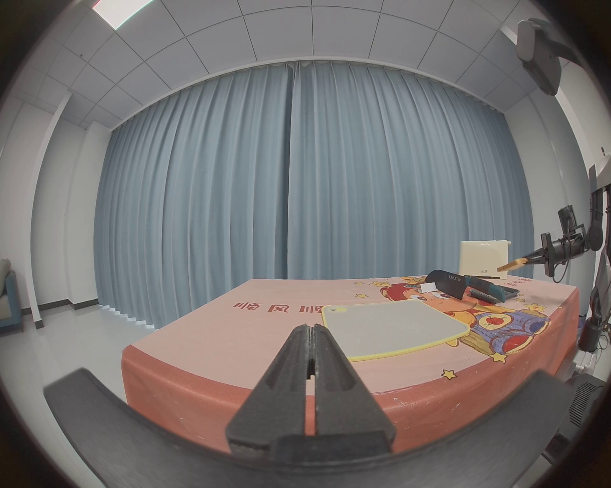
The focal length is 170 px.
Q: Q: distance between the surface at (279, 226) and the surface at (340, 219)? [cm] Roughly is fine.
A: Roughly 43 cm.
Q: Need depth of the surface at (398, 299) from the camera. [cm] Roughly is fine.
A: Roughly 40 cm.
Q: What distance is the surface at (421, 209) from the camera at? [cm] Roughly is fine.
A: Roughly 111 cm.
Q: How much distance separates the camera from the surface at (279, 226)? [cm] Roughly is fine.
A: Roughly 117 cm.
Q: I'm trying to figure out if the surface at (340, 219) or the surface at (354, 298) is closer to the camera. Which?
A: The surface at (354, 298).
